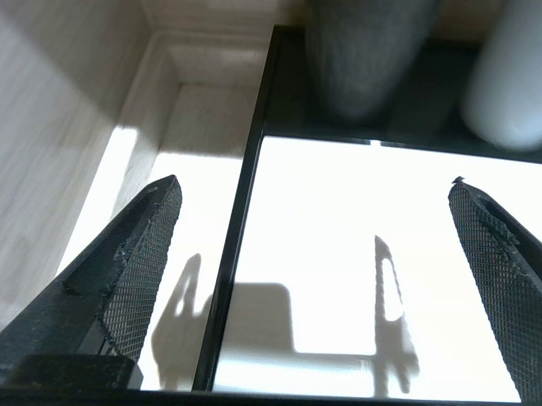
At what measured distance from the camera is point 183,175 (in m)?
0.305

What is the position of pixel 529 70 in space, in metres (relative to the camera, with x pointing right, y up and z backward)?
(0.134, 0.069, -0.184)

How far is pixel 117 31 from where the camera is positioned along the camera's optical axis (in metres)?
0.284

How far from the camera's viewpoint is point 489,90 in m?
0.205

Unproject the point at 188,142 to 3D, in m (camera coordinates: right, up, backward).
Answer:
(-0.072, 0.053, -0.321)

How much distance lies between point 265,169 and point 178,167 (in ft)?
0.367

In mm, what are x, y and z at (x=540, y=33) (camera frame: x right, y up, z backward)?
(129, 81, -169)

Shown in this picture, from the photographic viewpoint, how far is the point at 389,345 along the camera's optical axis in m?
0.170

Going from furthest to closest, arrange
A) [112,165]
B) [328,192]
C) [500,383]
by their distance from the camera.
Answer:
[112,165]
[328,192]
[500,383]

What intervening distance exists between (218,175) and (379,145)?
135 mm

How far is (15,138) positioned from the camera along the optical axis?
19.6 centimetres

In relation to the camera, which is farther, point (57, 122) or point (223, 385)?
point (57, 122)

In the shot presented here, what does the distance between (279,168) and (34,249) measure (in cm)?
14.5

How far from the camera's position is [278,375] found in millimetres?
169

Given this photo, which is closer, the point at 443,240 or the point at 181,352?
the point at 443,240

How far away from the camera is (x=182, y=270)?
0.267 meters

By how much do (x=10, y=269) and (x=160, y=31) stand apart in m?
0.228

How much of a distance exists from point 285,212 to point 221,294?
0.057 m

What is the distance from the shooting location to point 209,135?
1.065 ft

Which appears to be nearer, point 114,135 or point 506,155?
point 506,155

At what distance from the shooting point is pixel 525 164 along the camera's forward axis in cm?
21.4

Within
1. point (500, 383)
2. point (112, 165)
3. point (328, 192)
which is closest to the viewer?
point (500, 383)

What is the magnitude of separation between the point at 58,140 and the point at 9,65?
4.6cm
